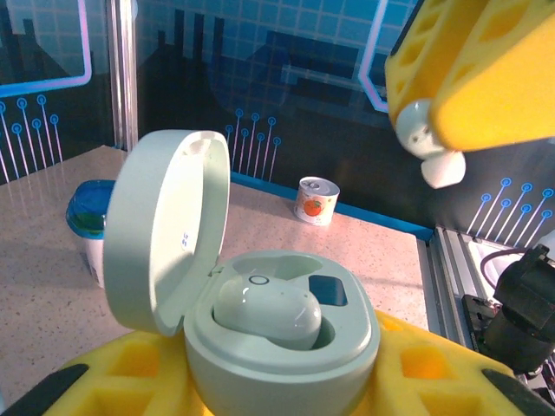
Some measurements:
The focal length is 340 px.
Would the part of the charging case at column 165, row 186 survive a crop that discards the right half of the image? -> yes
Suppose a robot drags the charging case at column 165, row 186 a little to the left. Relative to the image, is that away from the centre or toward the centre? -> away from the centre
